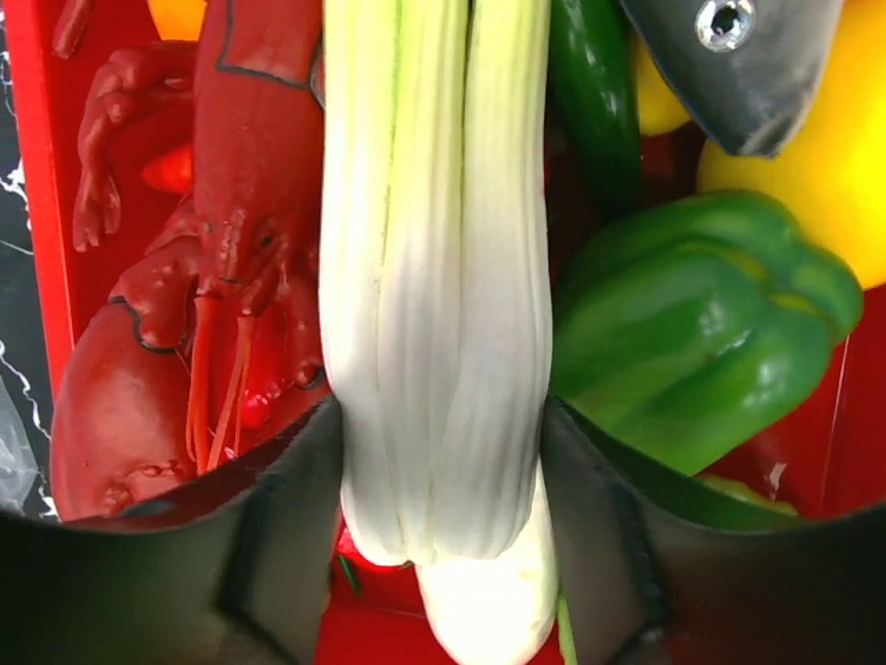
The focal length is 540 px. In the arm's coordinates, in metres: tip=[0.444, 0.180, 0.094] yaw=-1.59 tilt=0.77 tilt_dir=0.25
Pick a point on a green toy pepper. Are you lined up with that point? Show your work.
Green toy pepper: at (692, 333)
Where the gripper would land if it went straight down: (442, 409)
Offset right in the picture ≈ 0.061 m
Offset up in the picture ≈ 0.024 m
Picture right, in the arm's axes = (cos(yaw), sin(yaw)) = (cos(-1.59), sin(-1.59)) = (-0.019, -1.000)
Picture up, in the arm's axes = (-sin(yaw), cos(yaw)) = (1.000, -0.019)
Move = offset right * picture right + offset up * picture up = 0.061 * (-0.019, -1.000) + 0.024 * (1.000, -0.019) = (0.023, -0.061) m
New position = tip + move = (0.444, 0.180) + (0.023, -0.061) = (0.467, 0.119) m
Distance to move = sqrt(0.023^2 + (-0.061)^2) = 0.065 m
Lined up (within 0.02 m)? 0.065 >= 0.02, so no
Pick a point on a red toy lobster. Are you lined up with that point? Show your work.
Red toy lobster: at (236, 208)
Where the gripper would land if it went straight down: (442, 409)
Offset right in the picture ≈ -0.050 m
Offset up in the picture ≈ 0.053 m
Picture right, in the arm's axes = (cos(yaw), sin(yaw)) = (cos(-1.59), sin(-1.59)) = (-0.019, -1.000)
Picture up, in the arm's axes = (-sin(yaw), cos(yaw)) = (1.000, -0.019)
Move = offset right * picture right + offset up * picture up = -0.050 * (-0.019, -1.000) + 0.053 * (1.000, -0.019) = (0.054, 0.049) m
New position = tip + move = (0.444, 0.180) + (0.054, 0.049) = (0.498, 0.229) m
Distance to move = sqrt(0.054^2 + 0.049^2) = 0.073 m
Lined up (within 0.02 m)? 0.073 >= 0.02, so no
